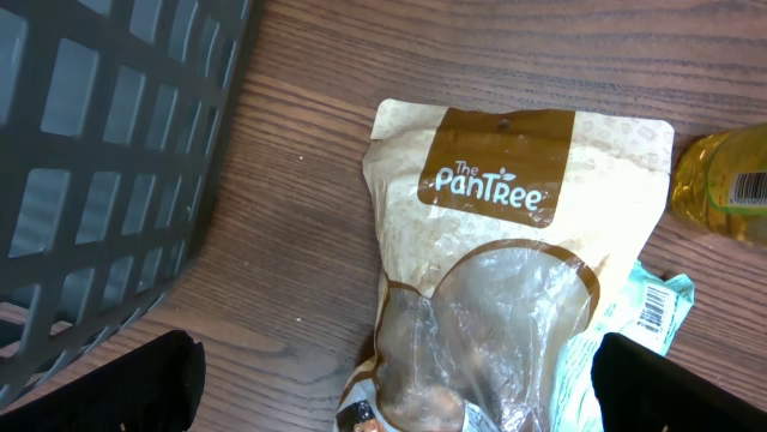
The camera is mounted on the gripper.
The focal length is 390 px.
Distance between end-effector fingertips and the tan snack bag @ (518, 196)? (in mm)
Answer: Roughly 128 mm.
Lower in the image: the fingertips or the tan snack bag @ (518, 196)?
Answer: The fingertips.
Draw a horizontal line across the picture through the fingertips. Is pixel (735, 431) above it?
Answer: No.
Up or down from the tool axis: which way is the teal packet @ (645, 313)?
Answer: Down.
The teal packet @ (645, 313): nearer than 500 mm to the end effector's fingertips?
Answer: Yes.
